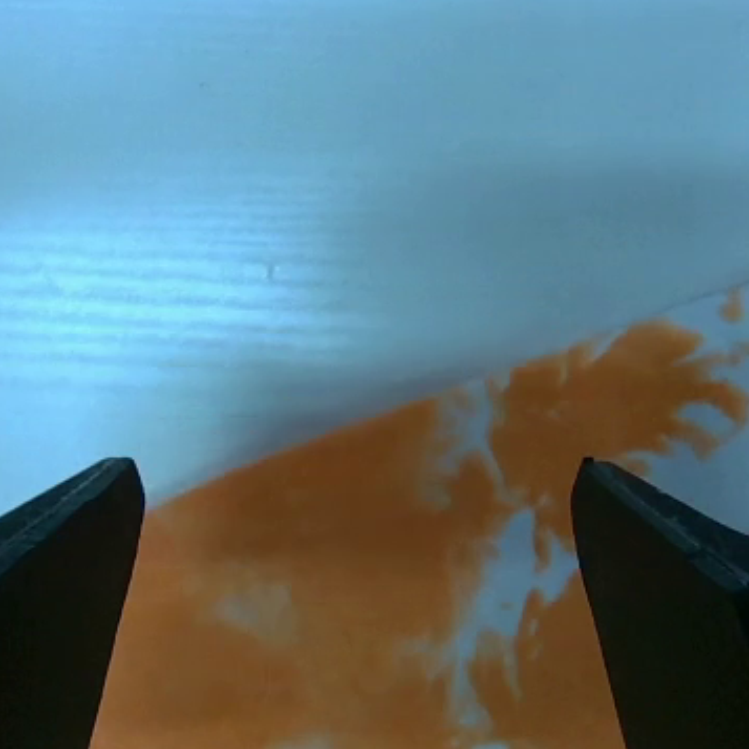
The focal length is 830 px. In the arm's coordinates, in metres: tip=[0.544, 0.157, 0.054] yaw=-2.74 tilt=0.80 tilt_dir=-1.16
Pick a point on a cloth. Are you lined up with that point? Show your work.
Cloth: pixel (355, 680)
Going straight down, the gripper lands at: (355, 446)
Gap right in the picture ≈ 0.000 m
Gap up in the picture ≈ -0.054 m
Picture right, in the arm's axes = (cos(yaw), sin(yaw)) = (cos(-2.74), sin(-2.74)) = (-0.920, -0.391)
Picture up, in the arm's axes = (-sin(yaw), cos(yaw)) = (0.391, -0.920)
Move = gap right * picture right + gap up * picture up = 0.000 * (-0.920, -0.391) + (-0.054) * (0.391, -0.920) = (-0.021, 0.050) m
New position = tip + move = (0.544, 0.157) + (-0.021, 0.050) = (0.523, 0.207) m
Length of the move = sqrt((-0.021)^2 + 0.050^2) = 0.054 m
Lined up (within 0.02 m)? 0.054 >= 0.02, so no
